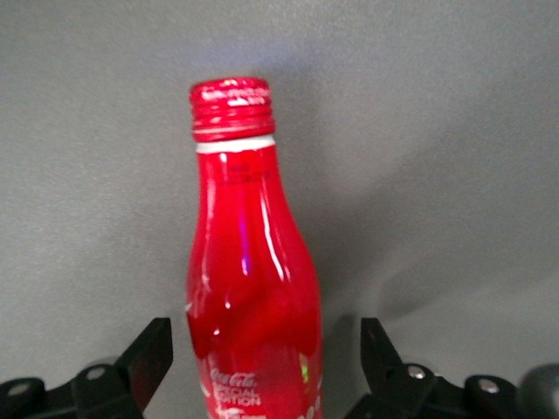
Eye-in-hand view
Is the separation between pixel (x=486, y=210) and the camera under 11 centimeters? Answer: No
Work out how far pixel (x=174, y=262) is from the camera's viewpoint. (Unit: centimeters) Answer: About 15.2 centimeters from the camera.
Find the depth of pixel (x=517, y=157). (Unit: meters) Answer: Close to 0.139 meters.
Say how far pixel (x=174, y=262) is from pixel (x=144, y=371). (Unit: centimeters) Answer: It's about 4.9 centimeters.
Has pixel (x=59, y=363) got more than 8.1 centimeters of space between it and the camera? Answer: Yes
